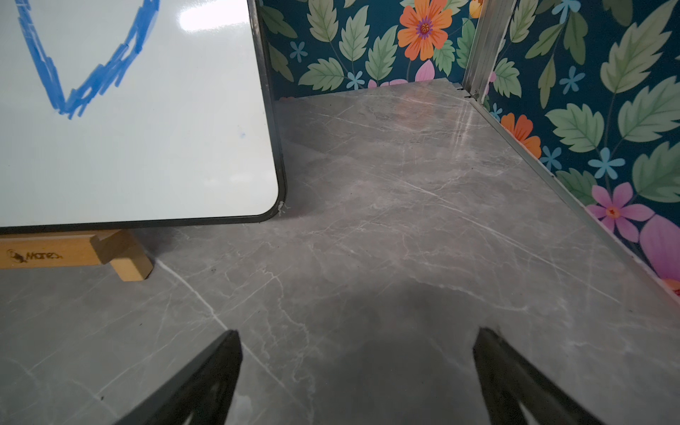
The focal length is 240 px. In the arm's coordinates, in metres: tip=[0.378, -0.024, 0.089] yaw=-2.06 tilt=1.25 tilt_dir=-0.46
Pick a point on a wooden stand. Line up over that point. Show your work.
Wooden stand: at (69, 248)
Going straight down, the gripper lands at: (360, 386)
Offset right in the picture ≈ -0.191 m
Offset up in the picture ≈ 0.060 m
Picture right, in the arm's axes = (cos(yaw), sin(yaw)) = (cos(-2.06), sin(-2.06)) = (-0.470, -0.883)
Picture up, in the arm's axes = (-sin(yaw), cos(yaw)) = (0.883, -0.470)
Move = offset right * picture right + offset up * picture up = -0.191 * (-0.470, -0.883) + 0.060 * (0.883, -0.470) = (0.143, 0.140) m
Goal = tip + move = (0.378, -0.024) + (0.143, 0.140) = (0.521, 0.116) m
Distance to move = sqrt(0.143^2 + 0.140^2) = 0.200 m
Lined up to begin with (within 0.02 m)? 0.200 >= 0.02, so no
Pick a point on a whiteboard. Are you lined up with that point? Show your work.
Whiteboard: at (138, 133)
Going straight down, the gripper lands at: (360, 386)
Offset right in the picture ≈ -0.136 m
Offset up in the picture ≈ 0.107 m
Picture right, in the arm's axes = (cos(yaw), sin(yaw)) = (cos(-2.06), sin(-2.06)) = (-0.470, -0.883)
Picture up, in the arm's axes = (-sin(yaw), cos(yaw)) = (0.883, -0.470)
Move = offset right * picture right + offset up * picture up = -0.136 * (-0.470, -0.883) + 0.107 * (0.883, -0.470) = (0.158, 0.070) m
Goal = tip + move = (0.378, -0.024) + (0.158, 0.070) = (0.536, 0.046) m
Distance to move = sqrt(0.158^2 + 0.070^2) = 0.173 m
Lined up (within 0.02 m)? 0.173 >= 0.02, so no
